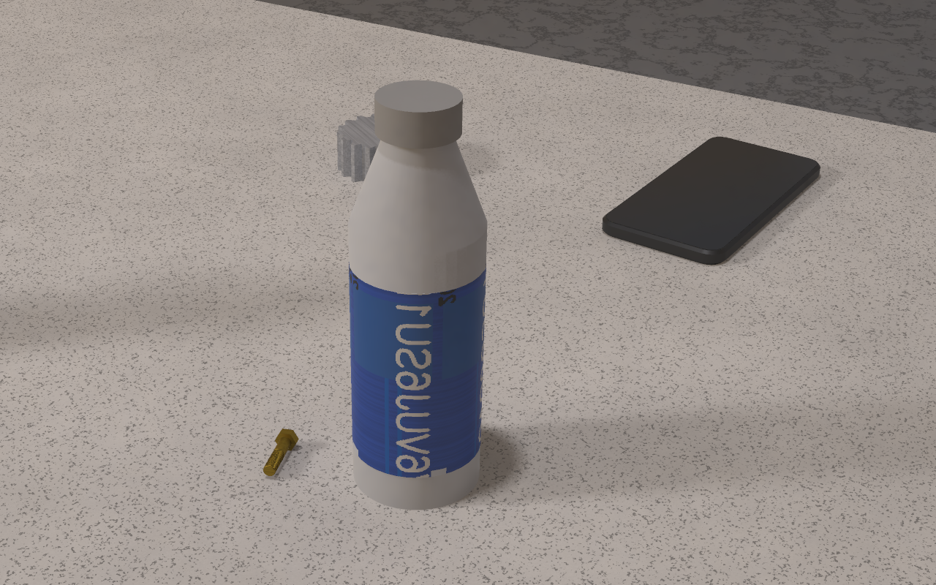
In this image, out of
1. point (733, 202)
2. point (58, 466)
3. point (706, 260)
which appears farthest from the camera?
point (733, 202)

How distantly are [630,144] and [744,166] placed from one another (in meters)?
0.077

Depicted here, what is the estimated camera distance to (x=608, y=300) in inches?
26.88

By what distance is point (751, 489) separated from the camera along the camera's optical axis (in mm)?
553

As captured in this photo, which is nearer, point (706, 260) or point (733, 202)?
point (706, 260)

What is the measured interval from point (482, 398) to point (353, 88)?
0.372m

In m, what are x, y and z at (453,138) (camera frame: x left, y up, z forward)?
(0.005, 0.052, 0.481)

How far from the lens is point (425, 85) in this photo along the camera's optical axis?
0.492 m

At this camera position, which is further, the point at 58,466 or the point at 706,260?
the point at 706,260

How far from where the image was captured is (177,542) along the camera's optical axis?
0.517 metres

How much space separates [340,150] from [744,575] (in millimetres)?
385

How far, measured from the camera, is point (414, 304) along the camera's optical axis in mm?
494

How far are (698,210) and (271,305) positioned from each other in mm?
234

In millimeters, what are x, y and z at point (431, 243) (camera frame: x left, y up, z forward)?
(13, 17, 485)

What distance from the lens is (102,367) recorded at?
2.034 feet

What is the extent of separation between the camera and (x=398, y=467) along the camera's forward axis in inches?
20.79

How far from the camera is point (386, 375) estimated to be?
511 millimetres
